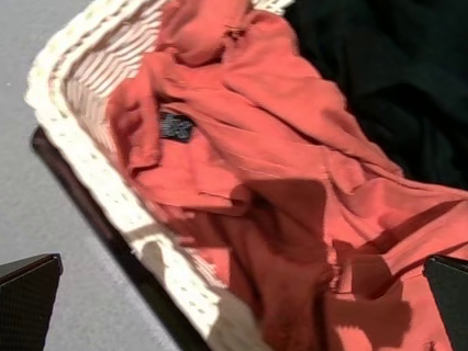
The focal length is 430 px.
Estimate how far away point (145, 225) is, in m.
0.212
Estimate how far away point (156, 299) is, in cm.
26.8
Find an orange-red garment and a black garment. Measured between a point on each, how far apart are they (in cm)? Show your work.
Orange-red garment: pixel (313, 228), depth ≈ 21.9 cm
Black garment: pixel (433, 47), depth ≈ 20.1 cm
Offset across the image ≈ 10.1 cm
Depth offset = 21.9 - 20.1 = 1.8 cm
Distance = sqrt(offset across the image^2 + depth offset^2) = sqrt(10.1^2 + 1.8^2) = 10.3 cm
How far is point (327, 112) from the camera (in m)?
0.209
